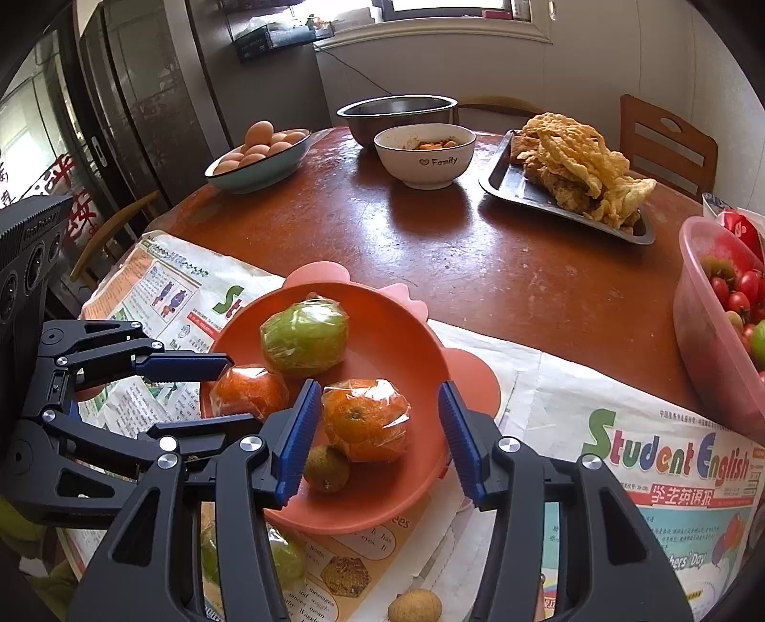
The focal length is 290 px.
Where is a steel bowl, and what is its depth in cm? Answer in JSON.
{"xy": [367, 117], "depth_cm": 32.4}
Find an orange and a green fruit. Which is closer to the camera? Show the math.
Orange: at (365, 413), depth ≈ 11.8 cm
Green fruit: at (304, 339), depth ≈ 14.7 cm
Comparison: 11.8 < 14.7
Answer: orange
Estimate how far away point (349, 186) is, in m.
0.337
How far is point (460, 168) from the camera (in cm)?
27.1
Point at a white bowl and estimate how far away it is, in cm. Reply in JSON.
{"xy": [431, 169], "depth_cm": 26.4}
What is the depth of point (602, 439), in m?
0.116
